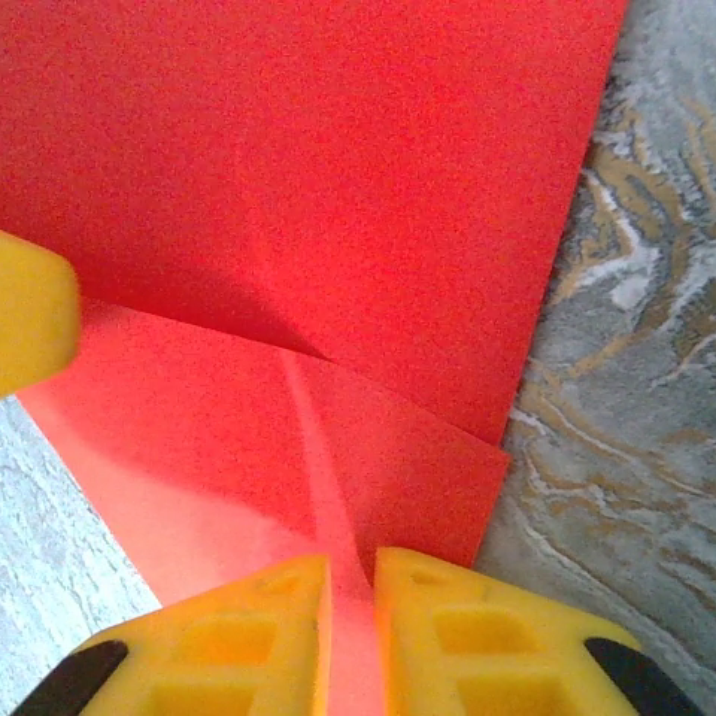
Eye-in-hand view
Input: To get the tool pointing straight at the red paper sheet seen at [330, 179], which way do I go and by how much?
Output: 0.004 meters left; 0.059 meters up
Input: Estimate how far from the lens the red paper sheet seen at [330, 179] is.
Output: ~0.084 meters
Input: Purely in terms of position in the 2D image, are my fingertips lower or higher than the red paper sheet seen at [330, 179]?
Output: lower
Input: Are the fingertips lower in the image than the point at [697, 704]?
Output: no
